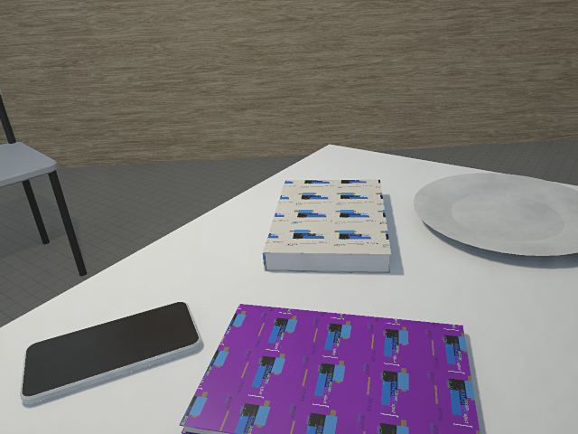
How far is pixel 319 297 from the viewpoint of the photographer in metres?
0.483

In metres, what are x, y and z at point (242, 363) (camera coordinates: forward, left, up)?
(0.392, 0.039, -0.123)

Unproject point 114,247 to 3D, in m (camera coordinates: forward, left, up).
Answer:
(1.999, 0.747, -0.129)

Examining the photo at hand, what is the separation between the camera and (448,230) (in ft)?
1.854

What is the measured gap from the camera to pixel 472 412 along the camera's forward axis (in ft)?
1.106

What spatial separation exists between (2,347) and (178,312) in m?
0.165

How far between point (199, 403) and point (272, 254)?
0.199m

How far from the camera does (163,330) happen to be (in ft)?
1.436

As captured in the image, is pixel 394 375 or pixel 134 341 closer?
pixel 394 375

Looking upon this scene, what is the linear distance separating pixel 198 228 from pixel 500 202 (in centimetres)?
41.6

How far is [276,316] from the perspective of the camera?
44.5cm

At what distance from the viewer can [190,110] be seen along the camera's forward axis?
276.3 centimetres

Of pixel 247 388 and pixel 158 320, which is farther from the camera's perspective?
pixel 158 320

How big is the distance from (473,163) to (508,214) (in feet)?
7.107

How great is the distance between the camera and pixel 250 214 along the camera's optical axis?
660mm

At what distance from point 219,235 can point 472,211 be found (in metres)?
0.339

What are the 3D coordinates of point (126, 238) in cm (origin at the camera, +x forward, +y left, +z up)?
(206.4, 71.6, -9.4)

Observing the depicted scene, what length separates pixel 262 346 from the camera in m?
0.409

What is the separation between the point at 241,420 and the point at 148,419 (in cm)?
7.6

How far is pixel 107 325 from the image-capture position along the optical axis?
44.8cm

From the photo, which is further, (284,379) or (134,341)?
(134,341)
